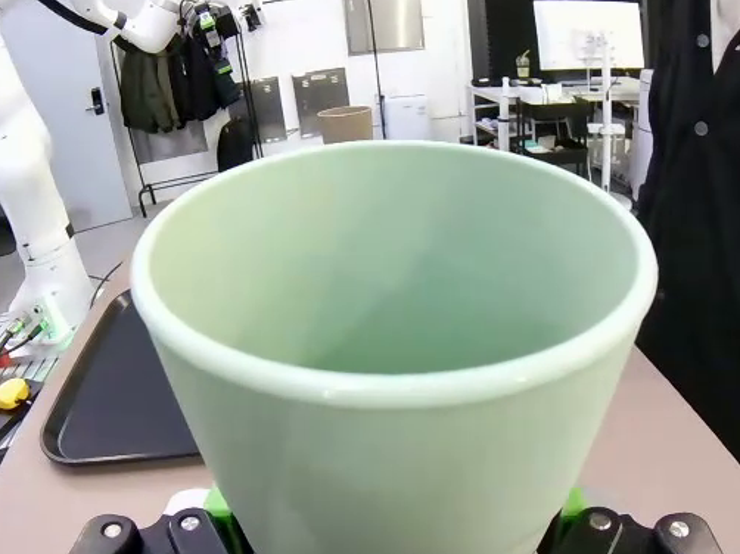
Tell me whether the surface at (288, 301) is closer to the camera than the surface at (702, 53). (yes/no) Yes
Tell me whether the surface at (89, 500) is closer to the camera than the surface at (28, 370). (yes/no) Yes
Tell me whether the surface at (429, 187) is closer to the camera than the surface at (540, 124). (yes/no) Yes
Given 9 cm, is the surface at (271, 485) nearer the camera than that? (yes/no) Yes
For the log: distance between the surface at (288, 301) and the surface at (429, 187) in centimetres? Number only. 4.2
